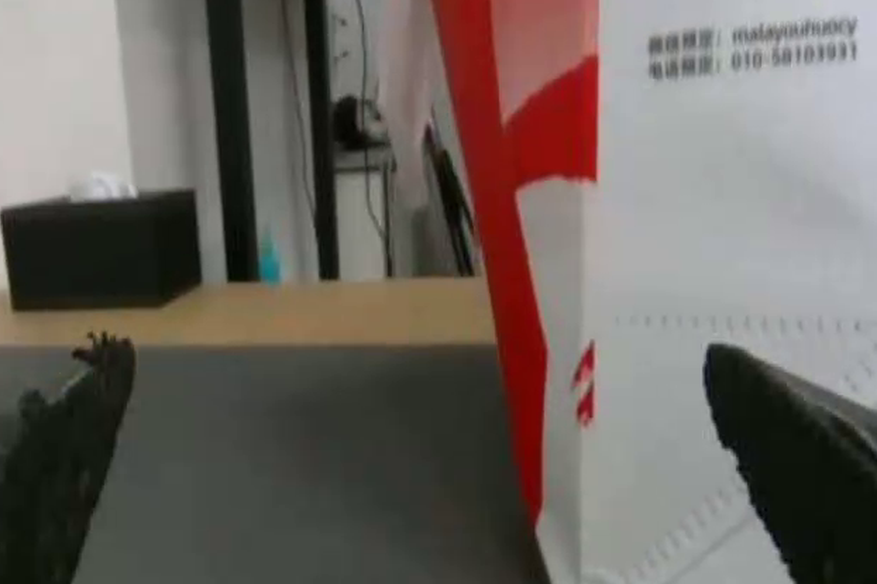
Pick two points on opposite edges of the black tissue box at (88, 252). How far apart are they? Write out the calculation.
Actual size ~ 23.0 cm
Edges: (6, 258), (198, 245)
Size in pixels = sqrt((198 - 6)**2 + (258 - 245)**2) = 192 px
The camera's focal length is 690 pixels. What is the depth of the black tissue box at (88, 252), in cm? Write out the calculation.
Depth = focal length * actual size / size in pixels = 690 * 23.0 / 192 = 82.7 cm
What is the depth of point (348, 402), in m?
0.510
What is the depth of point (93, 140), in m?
0.925
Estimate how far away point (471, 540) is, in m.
0.343
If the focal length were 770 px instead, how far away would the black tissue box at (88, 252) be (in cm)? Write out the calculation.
Depth = focal length * actual size / size in pixels = 770 * 23.0 / 192 = 92.2 cm
